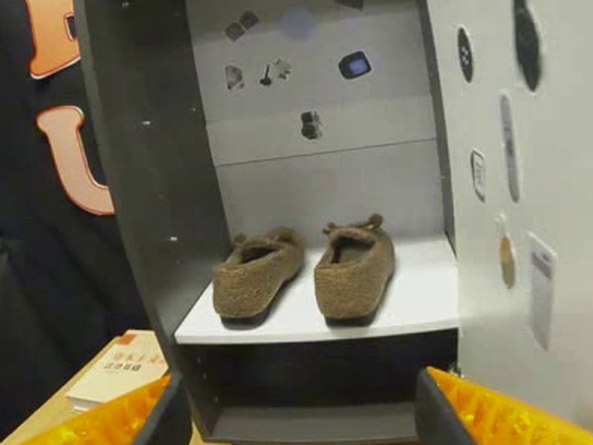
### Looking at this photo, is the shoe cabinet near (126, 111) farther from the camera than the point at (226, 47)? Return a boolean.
False

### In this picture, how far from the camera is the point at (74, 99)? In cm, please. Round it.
88 cm.

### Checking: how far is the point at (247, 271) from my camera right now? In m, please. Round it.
The point at (247, 271) sits about 0.54 m away.

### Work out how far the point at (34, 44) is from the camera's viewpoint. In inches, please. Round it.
I'd say 33 in.

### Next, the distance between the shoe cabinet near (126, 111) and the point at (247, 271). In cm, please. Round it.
About 24 cm apart.

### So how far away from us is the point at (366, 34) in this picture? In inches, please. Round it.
That's 26 in.

